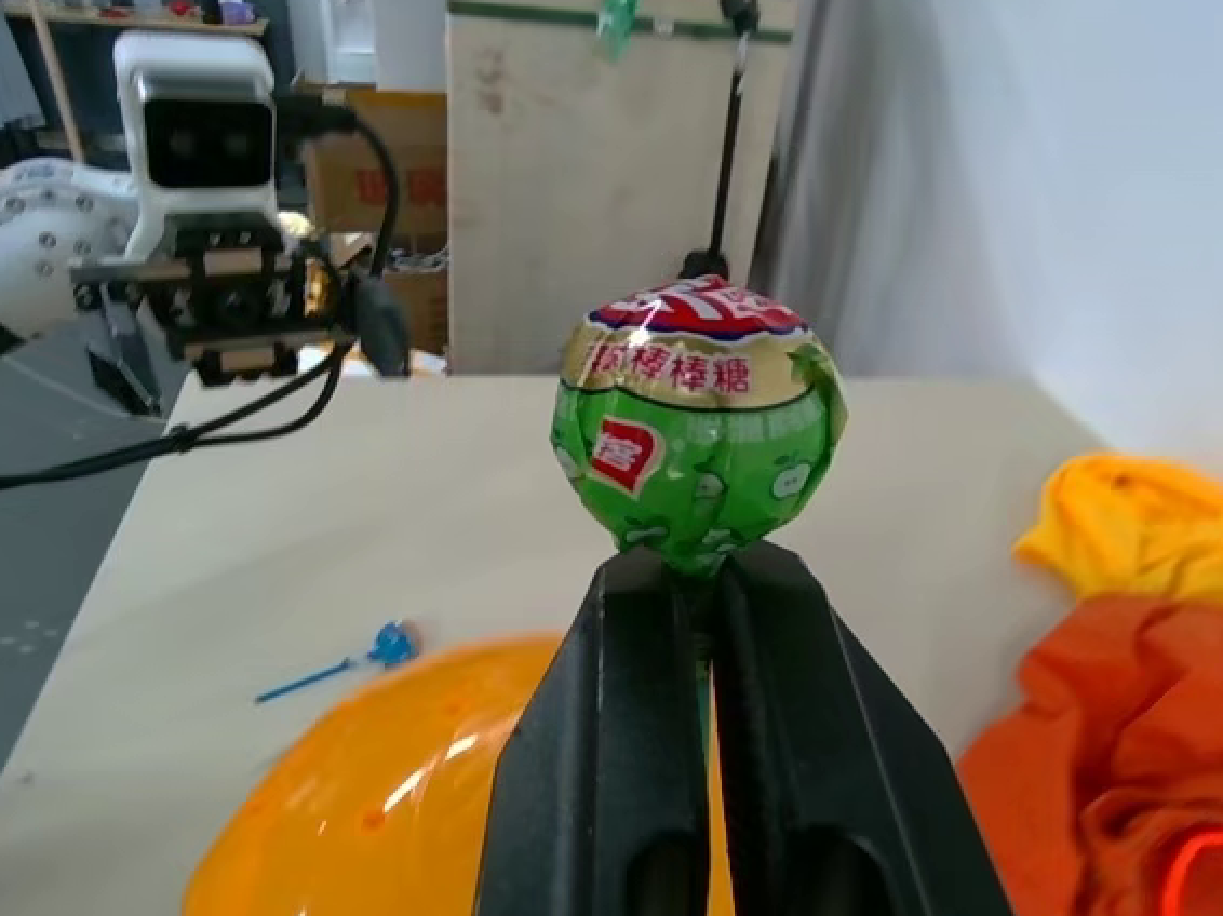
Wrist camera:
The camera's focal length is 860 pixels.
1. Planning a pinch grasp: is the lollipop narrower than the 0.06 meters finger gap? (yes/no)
yes
